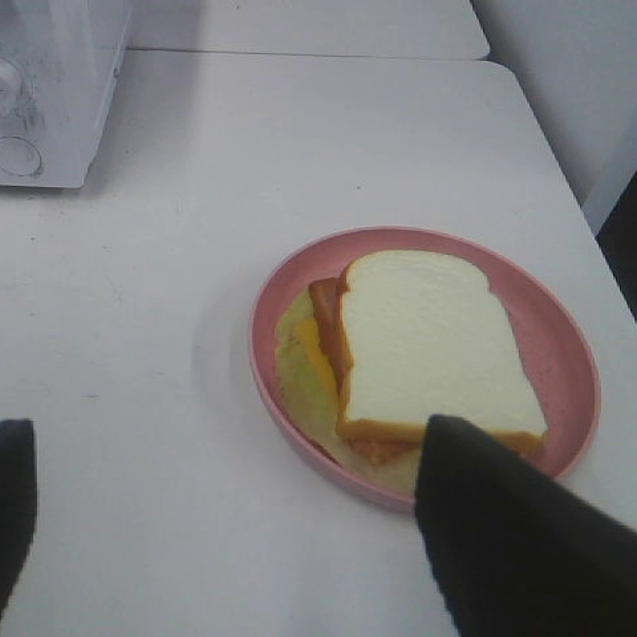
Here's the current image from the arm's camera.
> Find which of the pink plate at pixel (563, 332) and the sandwich at pixel (429, 347) is closer to the robot's fingertips.
closer: the sandwich
